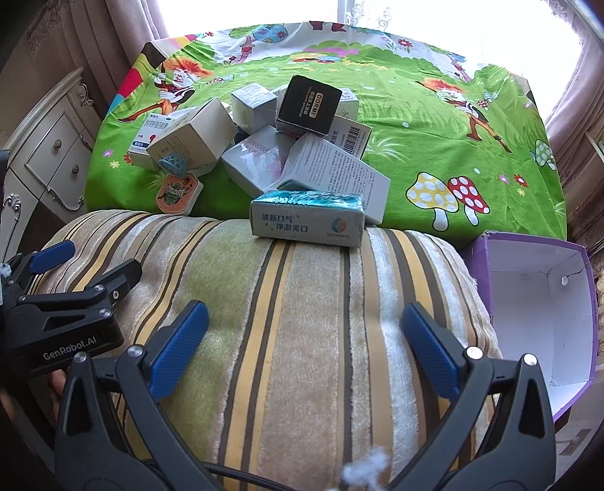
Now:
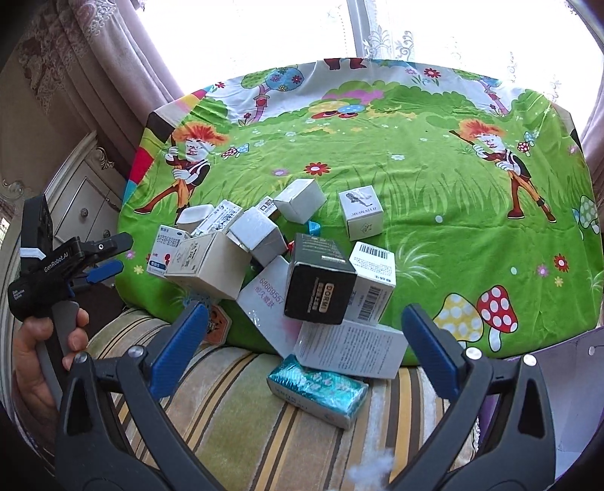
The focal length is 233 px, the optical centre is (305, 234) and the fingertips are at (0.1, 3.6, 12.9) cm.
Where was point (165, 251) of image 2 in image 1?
[151, 132]
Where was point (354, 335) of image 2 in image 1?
[340, 159]
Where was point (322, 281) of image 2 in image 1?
[314, 90]
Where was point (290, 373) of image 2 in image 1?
[279, 193]
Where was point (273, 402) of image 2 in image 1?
[257, 243]
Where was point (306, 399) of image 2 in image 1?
[301, 210]
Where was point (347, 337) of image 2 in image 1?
[334, 160]
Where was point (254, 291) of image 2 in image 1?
[240, 149]
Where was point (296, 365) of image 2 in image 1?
[284, 189]
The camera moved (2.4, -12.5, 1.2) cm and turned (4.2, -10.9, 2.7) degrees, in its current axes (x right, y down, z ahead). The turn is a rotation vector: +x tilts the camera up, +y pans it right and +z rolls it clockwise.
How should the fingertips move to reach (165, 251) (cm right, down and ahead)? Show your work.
Match in image 1: (151, 132)
Lens distortion: too large to triangulate
Estimated depth ≈ 26.0 cm
Right of the camera ≈ -18.0 cm
Down from the camera ≈ 2.2 cm
Offset = (right, down, depth) - fingertips = (-18.0, 2.2, 26.0) - (0.1, 3.6, 12.9) = (-18.1, -1.4, 13.1) cm
Between the fingers? no
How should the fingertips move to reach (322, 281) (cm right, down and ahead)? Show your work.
Match in image 1: (314, 90)
Lens distortion: too large to triangulate
Estimated depth ≈ 13.7 cm
Right of the camera = (x - centre x) · depth / focal length = (322 - 305) · 13.7 / 233 = 1.0 cm
Down from the camera = (y - centre y) · depth / focal length = (281 - 234) · 13.7 / 233 = 2.8 cm
Offset = (right, down, depth) - fingertips = (1.0, 2.8, 13.7) - (0.1, 3.6, 12.9) = (0.9, -0.8, 0.8) cm
Between the fingers? maybe
